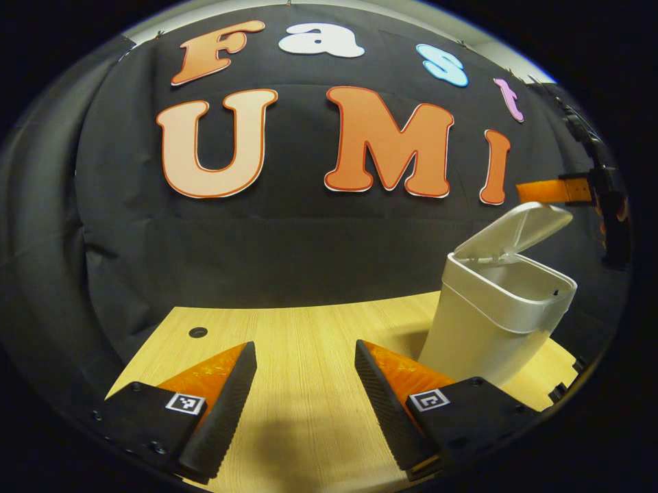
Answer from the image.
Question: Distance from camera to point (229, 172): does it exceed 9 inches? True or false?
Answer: true

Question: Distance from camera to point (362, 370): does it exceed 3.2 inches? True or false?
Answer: true

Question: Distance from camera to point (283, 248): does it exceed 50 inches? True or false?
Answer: false

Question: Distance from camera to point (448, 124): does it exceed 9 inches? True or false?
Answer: true

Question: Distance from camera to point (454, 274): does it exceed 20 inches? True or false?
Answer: false

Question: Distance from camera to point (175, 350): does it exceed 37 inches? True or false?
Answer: false

